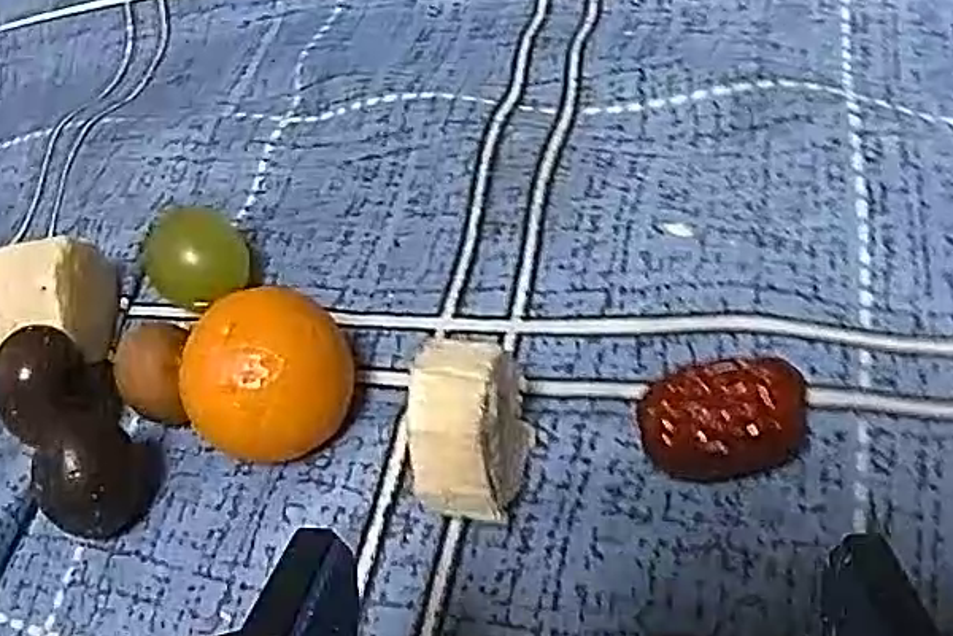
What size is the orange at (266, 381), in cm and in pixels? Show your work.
Actual size: about 3.4 cm
Endpoints: (266, 285), (266, 461)
Size in the image = 461 - 285 = 176 px
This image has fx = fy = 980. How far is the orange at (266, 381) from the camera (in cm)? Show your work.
Depth = focal length * actual size / size in the image = 980 * 3.4 / 176 = 18.9 cm
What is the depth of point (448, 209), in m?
0.23
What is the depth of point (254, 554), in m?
0.18
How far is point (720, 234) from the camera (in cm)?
20.4
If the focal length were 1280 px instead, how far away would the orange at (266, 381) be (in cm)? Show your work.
Depth = focal length * actual size / size in the image = 1280 * 3.4 / 176 = 24.7 cm
